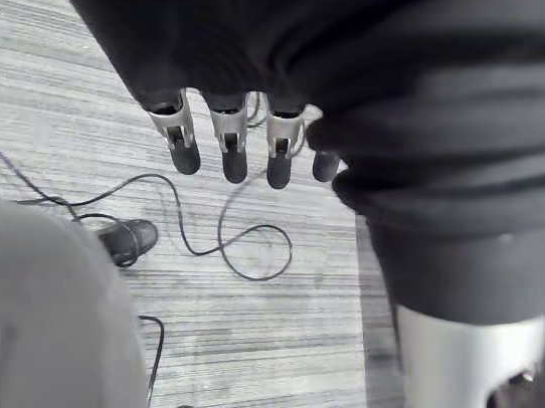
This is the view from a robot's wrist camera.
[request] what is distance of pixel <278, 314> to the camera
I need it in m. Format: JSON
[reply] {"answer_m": 0.644}
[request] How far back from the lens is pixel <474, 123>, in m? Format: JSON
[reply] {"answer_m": 0.057}
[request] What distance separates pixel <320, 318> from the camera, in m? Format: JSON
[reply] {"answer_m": 0.682}
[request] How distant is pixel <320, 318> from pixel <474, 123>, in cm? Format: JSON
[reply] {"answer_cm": 68.5}
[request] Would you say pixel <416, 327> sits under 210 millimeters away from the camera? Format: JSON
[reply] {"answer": true}
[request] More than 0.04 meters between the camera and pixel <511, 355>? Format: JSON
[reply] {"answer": true}
